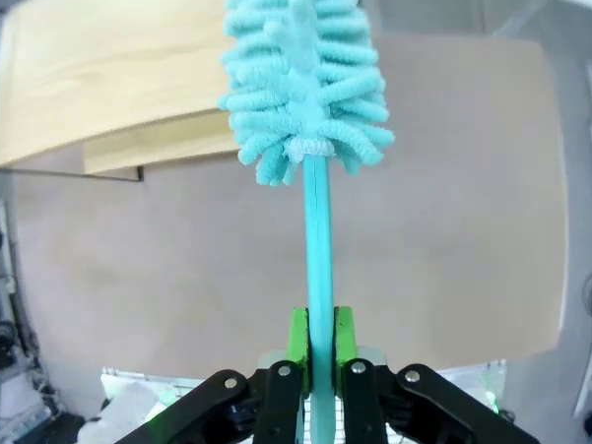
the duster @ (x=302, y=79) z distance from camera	12.1 cm
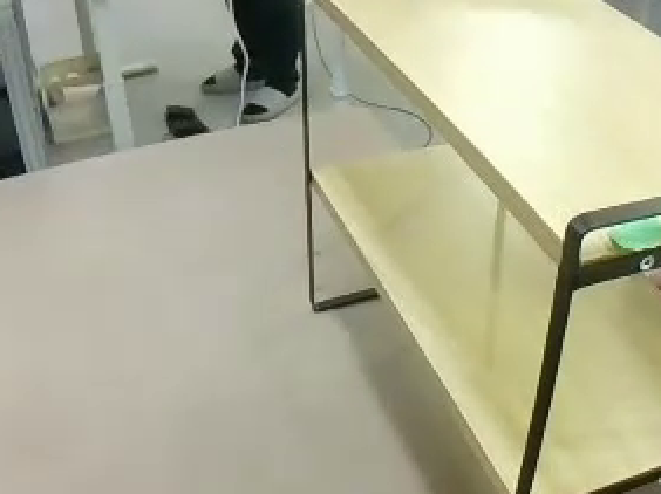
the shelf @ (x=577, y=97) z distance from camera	46.5 cm
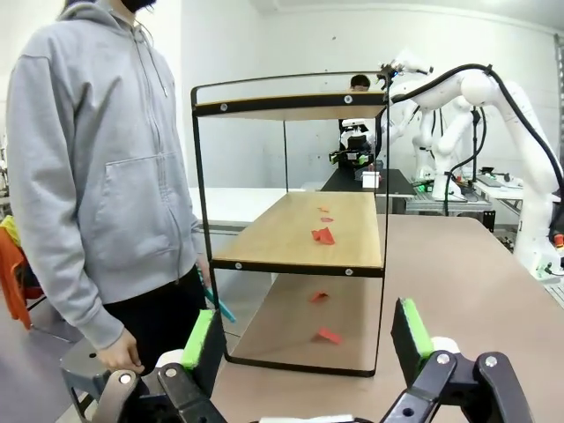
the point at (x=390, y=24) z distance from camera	299.5 cm
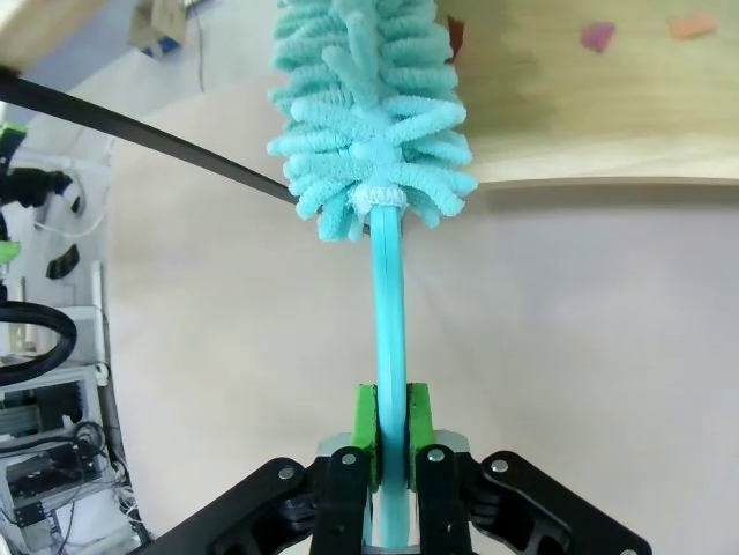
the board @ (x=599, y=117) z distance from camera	17.2 cm
